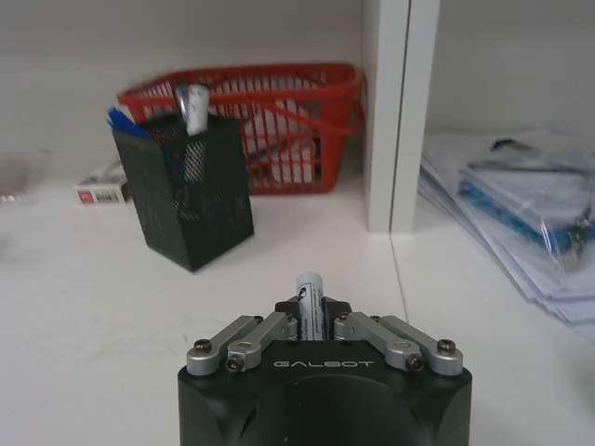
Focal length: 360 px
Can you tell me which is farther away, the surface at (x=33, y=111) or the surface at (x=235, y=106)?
The surface at (x=33, y=111).
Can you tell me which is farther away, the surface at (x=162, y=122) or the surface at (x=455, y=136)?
The surface at (x=455, y=136).
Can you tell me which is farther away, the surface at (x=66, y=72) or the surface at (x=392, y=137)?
The surface at (x=66, y=72).
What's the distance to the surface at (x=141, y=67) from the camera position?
Approx. 50.8 centimetres.
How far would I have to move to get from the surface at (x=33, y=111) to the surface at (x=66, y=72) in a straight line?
Approx. 9.5 centimetres.
